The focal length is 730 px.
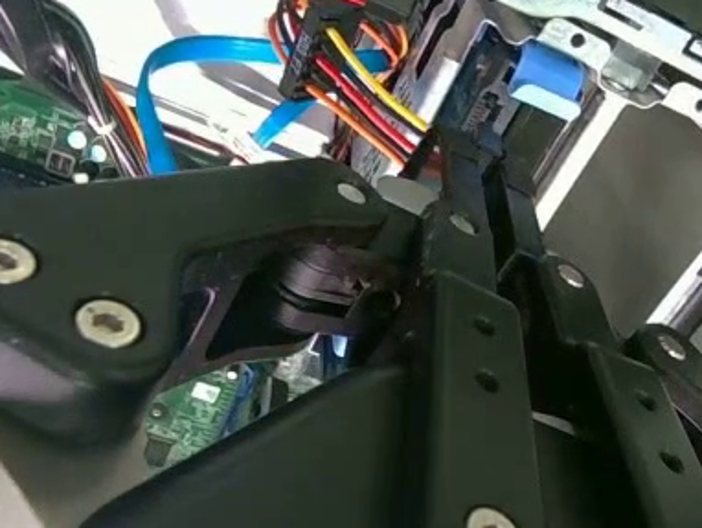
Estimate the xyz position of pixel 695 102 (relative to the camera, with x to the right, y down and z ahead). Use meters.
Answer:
(0.082, -0.039, 0.166)

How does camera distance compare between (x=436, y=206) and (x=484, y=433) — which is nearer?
(x=484, y=433)

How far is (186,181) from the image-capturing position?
0.095m

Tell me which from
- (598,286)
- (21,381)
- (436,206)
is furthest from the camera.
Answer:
(598,286)

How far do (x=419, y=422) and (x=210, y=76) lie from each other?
0.925 feet

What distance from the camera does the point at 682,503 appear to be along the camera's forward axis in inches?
2.99

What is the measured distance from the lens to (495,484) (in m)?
0.069

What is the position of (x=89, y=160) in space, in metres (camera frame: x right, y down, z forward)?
(-0.114, -0.046, 0.329)

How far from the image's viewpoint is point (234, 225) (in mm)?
92

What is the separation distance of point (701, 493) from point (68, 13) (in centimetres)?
24.5

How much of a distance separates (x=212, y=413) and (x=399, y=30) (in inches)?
10.43

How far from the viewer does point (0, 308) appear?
6.8cm

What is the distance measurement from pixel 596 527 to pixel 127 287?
0.056m

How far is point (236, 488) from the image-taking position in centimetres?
6.7

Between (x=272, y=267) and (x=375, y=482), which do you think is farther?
(x=272, y=267)

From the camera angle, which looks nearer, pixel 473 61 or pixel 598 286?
pixel 473 61

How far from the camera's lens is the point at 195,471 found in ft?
0.222

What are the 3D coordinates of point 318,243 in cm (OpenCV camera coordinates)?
(-0.4, -0.3, 10.5)

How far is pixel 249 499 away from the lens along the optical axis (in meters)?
0.067

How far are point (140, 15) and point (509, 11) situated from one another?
20.0cm

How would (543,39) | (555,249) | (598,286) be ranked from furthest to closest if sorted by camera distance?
1. (555,249)
2. (598,286)
3. (543,39)

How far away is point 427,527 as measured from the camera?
62mm

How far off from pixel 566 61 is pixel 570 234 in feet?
0.461
